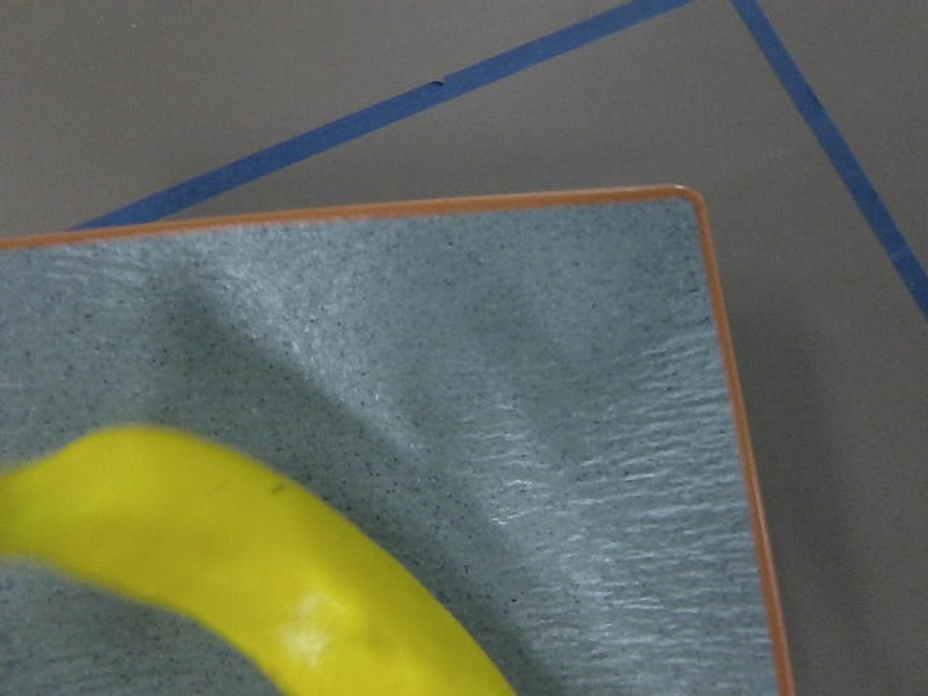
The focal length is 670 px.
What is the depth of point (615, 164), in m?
0.27
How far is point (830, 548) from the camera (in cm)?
24.7
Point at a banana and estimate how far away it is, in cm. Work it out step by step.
Position in the image: (155, 515)
Opposite edges: (229, 642), (304, 489)
Size in pixels = √((304 − 229)² + (642 − 489)²) = 170 px
True size ≈ 4.4 cm
Distance = focal length × true size ÷ size in pixels = 670 × 4.4 ÷ 170 = 17.3 cm
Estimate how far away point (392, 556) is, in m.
0.19
